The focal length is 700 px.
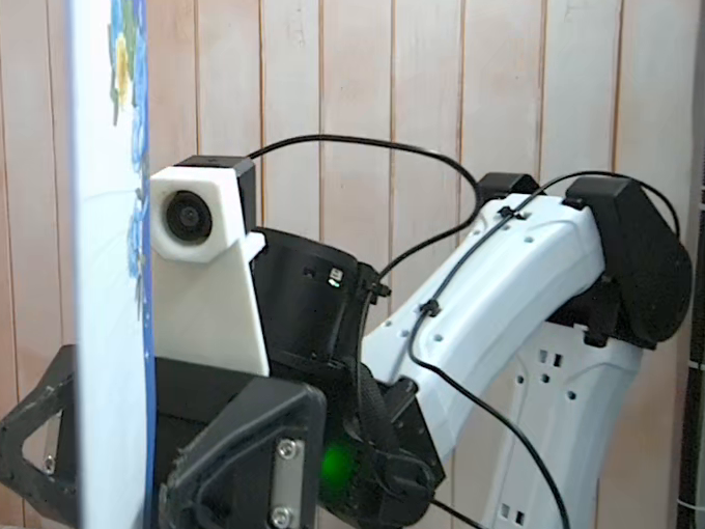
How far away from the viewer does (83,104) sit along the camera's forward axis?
85mm

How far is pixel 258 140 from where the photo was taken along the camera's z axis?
2.618ft

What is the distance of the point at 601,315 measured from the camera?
54.8 cm

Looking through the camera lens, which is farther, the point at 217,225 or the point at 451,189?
the point at 451,189

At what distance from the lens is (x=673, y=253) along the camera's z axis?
1.837 ft

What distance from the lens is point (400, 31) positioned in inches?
30.98

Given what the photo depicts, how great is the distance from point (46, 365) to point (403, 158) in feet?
1.58

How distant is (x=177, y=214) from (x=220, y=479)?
0.09m

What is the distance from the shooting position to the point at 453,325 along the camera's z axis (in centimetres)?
44.4

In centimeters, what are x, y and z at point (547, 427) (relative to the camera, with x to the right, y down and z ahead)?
(11.9, 10.1, 56.0)

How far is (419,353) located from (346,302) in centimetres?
9.4

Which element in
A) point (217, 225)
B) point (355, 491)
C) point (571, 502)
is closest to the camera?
point (217, 225)

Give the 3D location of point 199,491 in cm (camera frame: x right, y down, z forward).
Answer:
(-5.3, 7.4, 24.5)

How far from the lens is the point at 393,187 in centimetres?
81.9

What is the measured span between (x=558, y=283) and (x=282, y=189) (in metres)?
0.38

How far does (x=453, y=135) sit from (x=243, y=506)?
1.999 ft

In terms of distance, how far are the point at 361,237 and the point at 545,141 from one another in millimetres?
198

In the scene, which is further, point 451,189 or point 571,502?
point 451,189

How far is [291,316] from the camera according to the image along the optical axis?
13.57 inches

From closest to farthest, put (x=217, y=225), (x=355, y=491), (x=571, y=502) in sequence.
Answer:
(x=217, y=225), (x=355, y=491), (x=571, y=502)

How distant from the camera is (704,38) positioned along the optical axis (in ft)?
2.62

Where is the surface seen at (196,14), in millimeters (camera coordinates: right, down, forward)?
(-169, -264, 766)
